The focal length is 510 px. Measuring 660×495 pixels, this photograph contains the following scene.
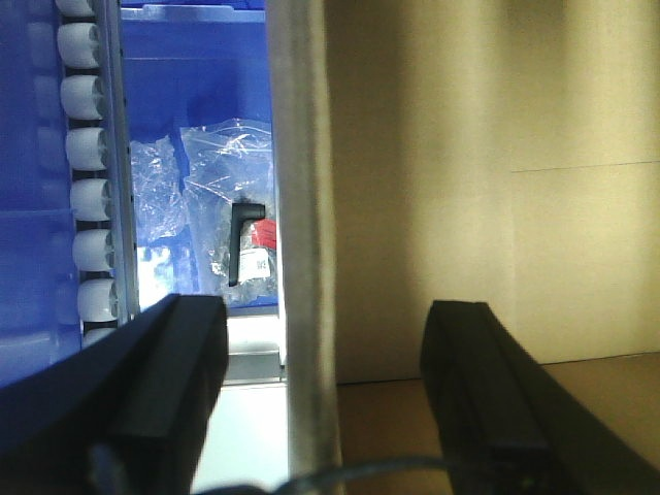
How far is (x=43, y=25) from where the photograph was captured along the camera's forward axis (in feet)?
1.106

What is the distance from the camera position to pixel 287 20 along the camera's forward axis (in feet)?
0.245

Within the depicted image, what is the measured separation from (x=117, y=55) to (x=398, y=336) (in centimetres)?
28.8

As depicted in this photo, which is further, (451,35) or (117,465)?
(451,35)

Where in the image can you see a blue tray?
(196, 93)

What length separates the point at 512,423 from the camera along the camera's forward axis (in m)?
0.078

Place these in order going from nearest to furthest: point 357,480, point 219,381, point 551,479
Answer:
point 551,479 < point 219,381 < point 357,480

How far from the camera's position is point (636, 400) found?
0.288 m

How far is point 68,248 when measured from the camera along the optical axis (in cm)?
34.4

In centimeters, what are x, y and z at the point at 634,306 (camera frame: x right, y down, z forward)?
(20.7, 5.4, 33.5)

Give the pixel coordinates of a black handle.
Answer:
(235, 241)

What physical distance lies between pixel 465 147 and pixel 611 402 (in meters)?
0.167

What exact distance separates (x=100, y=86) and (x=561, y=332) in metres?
0.358

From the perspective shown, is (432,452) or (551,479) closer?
(551,479)

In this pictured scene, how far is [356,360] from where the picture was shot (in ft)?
1.055

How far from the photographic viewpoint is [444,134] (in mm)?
313

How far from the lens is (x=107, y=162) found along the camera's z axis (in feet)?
1.220

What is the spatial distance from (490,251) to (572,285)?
6.0 cm

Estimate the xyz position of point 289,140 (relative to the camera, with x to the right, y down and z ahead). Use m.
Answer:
(-0.004, -0.013, 0.076)
